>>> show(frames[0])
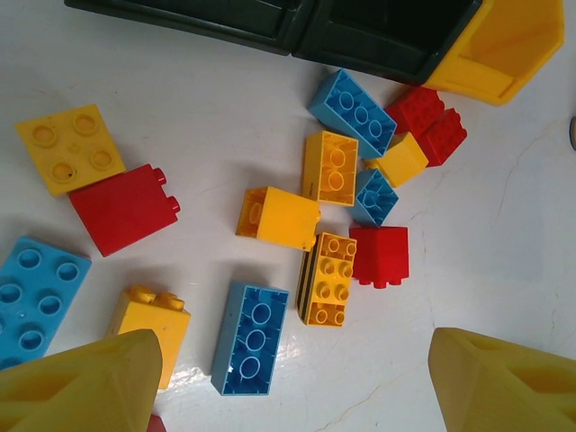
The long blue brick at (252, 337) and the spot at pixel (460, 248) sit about 24.0 centimetres from each other.
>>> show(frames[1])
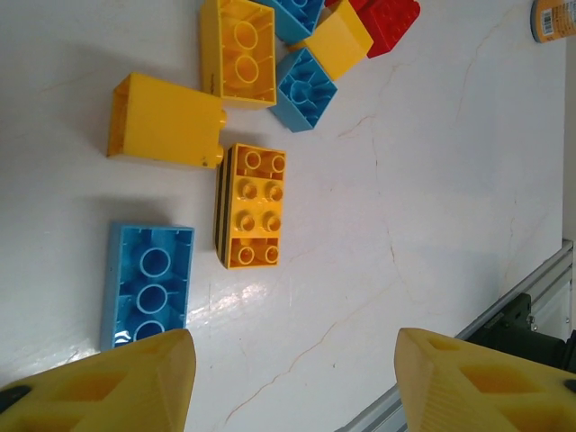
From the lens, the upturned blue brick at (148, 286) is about 15.2 centimetres away.
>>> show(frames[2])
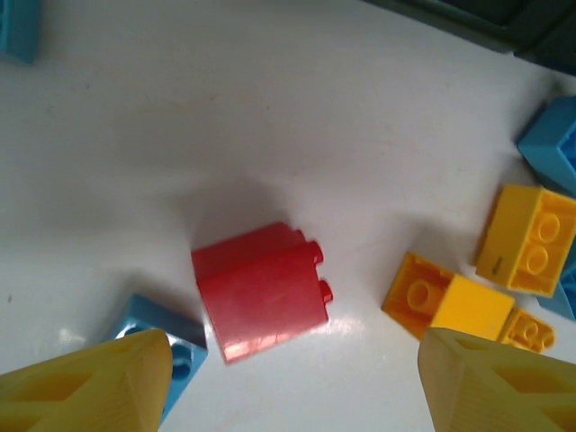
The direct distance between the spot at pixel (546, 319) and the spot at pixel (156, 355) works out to 22.7 centimetres.
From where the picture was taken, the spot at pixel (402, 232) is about 16.5 centimetres away.
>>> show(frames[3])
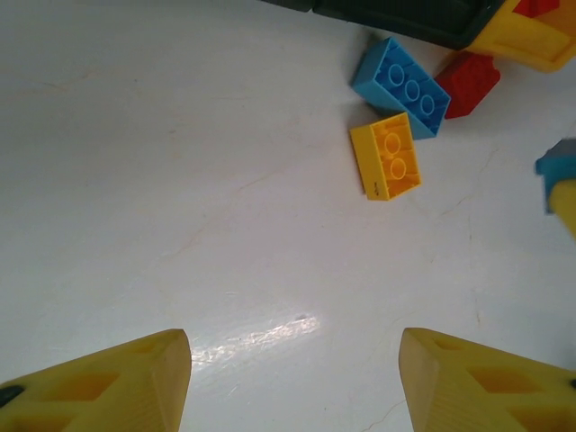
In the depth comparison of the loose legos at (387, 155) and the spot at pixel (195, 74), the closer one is the spot at pixel (195, 74).
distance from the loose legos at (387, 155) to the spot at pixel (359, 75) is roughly 5.2 centimetres
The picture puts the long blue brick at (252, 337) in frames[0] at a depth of 21.7 centimetres.
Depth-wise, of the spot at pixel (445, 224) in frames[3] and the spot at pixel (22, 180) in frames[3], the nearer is the spot at pixel (22, 180) in frames[3].
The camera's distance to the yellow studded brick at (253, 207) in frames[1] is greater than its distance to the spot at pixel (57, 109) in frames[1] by 3.9 centimetres.
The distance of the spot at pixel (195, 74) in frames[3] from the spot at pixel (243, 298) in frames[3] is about 12.1 centimetres.
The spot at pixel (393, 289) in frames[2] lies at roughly 16.8 centimetres from the camera.
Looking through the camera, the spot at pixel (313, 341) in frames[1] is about 24.4 centimetres away.
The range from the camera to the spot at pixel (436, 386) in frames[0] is 9.0 centimetres.
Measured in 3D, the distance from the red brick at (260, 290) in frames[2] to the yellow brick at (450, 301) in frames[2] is 7.9 centimetres.
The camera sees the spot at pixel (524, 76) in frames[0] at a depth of 31.5 centimetres.
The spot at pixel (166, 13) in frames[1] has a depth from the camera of 16.8 centimetres.
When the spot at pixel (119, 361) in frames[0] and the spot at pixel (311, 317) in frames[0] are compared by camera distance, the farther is the spot at pixel (311, 317) in frames[0].
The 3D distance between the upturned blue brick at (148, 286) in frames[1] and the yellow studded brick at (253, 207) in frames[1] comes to 6.3 centimetres.
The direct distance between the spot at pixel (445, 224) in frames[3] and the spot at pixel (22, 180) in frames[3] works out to 27.2 centimetres.
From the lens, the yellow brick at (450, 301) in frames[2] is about 14.1 centimetres away.
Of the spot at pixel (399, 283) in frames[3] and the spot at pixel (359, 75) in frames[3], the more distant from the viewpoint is the spot at pixel (399, 283) in frames[3].
